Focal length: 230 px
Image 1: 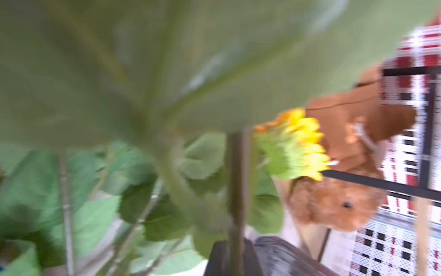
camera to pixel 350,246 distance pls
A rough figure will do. About 69 cm
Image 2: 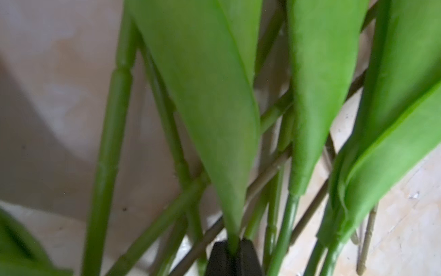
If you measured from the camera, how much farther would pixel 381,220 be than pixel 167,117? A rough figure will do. About 9 cm
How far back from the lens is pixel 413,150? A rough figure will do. About 7 cm
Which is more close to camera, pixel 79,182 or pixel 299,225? Pixel 79,182
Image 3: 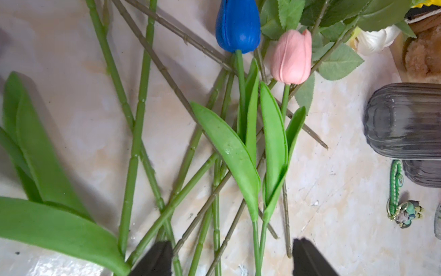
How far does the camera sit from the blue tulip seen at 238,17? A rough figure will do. About 15 cm
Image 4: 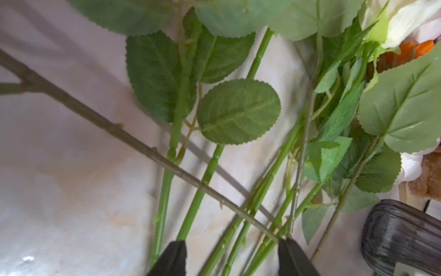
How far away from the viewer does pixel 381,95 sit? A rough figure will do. About 21 cm
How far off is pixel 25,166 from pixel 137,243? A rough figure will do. About 7 cm
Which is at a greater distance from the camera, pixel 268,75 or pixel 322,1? Pixel 268,75
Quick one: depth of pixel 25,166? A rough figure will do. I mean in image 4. About 10 cm
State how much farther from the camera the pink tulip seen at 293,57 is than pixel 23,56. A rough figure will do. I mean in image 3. About 5 cm
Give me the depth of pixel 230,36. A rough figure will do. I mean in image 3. About 16 cm
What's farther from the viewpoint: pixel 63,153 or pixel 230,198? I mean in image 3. Pixel 230,198
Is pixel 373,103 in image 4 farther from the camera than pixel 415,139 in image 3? No
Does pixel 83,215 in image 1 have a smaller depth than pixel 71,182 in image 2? No
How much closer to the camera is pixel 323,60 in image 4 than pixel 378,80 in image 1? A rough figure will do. 14 cm
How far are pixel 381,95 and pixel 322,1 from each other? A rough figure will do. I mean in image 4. About 12 cm
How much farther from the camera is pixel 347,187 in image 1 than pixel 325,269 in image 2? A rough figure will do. 21 cm
